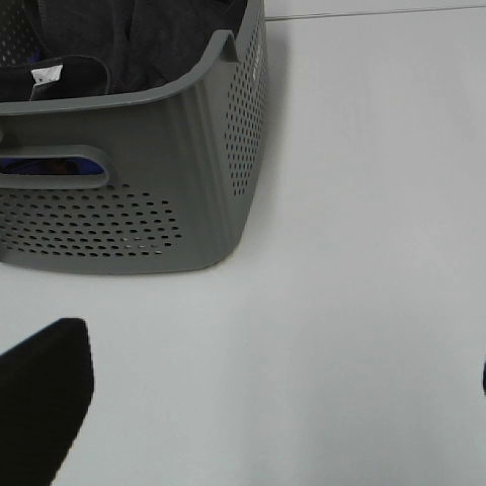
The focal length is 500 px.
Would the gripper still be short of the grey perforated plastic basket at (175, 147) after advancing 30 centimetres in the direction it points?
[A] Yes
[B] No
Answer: [B] No
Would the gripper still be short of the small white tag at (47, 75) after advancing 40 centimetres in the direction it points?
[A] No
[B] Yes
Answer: [A] No
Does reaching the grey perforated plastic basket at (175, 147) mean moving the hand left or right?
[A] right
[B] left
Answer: [B] left
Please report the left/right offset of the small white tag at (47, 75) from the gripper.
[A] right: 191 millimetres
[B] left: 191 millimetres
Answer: [B] left: 191 millimetres
